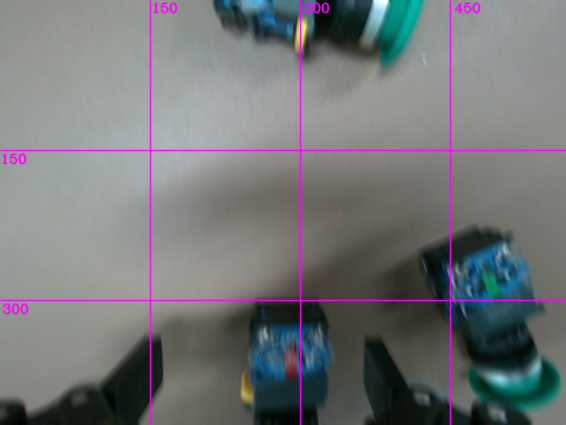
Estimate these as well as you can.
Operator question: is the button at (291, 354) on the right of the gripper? Yep
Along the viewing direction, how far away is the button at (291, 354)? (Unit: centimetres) The distance between the lens and the button at (291, 354) is 15.1 cm.
